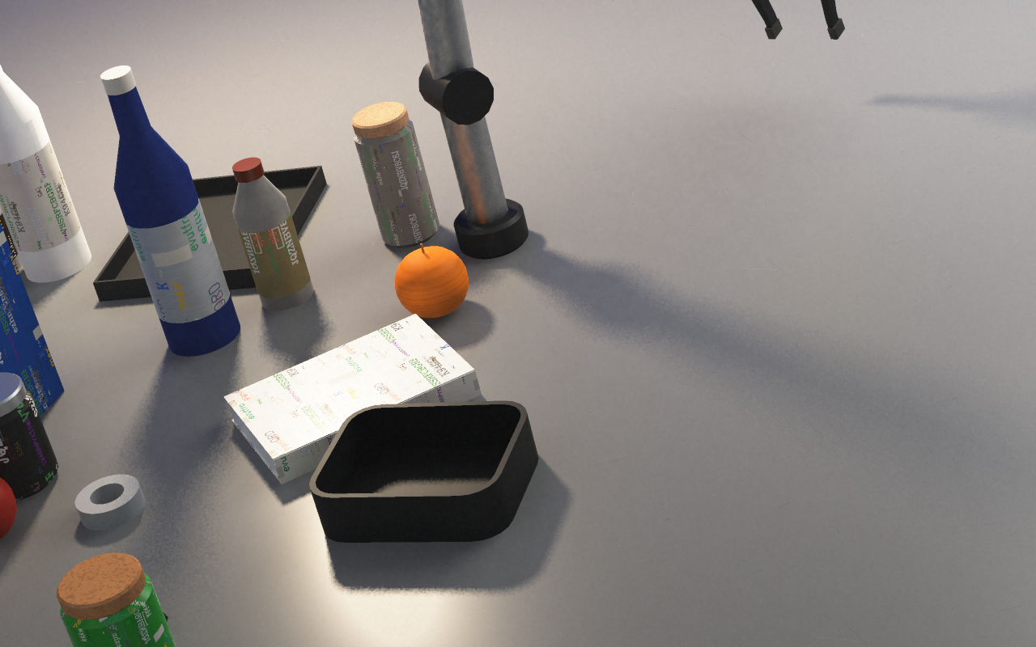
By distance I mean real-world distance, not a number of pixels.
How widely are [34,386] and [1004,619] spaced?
1016 millimetres

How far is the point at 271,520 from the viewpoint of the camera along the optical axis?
189.6cm

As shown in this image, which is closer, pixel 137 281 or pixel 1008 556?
pixel 1008 556

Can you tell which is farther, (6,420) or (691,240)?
(691,240)

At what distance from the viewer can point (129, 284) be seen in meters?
2.313

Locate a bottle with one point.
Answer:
(168,229)

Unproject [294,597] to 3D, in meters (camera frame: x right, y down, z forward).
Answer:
(-0.186, 0.228, 1.790)

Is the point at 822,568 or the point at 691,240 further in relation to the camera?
the point at 691,240

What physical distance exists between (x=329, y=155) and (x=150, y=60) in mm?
505

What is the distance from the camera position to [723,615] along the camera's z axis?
5.408 ft

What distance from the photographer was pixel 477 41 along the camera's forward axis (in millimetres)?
2731

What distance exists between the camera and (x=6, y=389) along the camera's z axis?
1.986 metres

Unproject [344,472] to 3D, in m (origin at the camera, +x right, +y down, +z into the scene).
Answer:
(-0.153, 0.132, 1.903)

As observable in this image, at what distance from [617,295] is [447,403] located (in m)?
0.272

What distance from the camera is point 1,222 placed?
2.416m

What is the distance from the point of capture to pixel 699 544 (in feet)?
5.682

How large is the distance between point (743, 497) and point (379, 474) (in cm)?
34.0

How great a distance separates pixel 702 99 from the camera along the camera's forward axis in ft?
8.015
